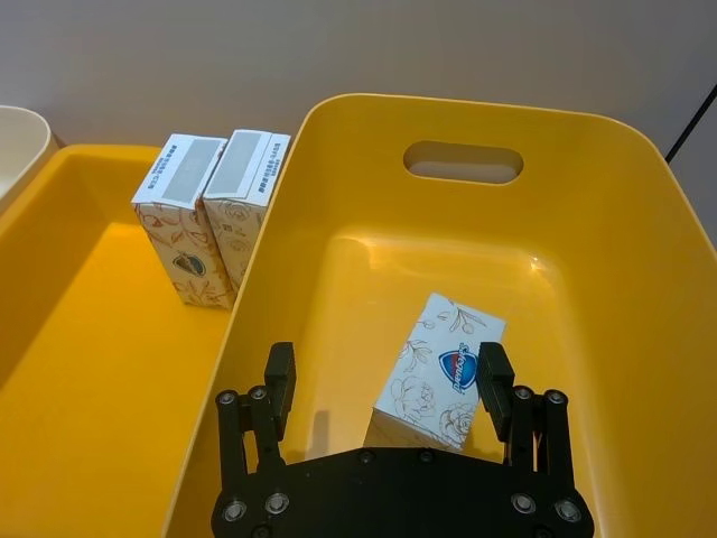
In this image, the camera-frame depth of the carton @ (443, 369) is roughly 172mm.
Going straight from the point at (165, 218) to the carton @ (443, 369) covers 163mm.
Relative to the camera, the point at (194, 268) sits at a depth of 267mm.
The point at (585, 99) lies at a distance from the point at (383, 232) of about 162mm.
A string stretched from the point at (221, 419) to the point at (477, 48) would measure 229mm.
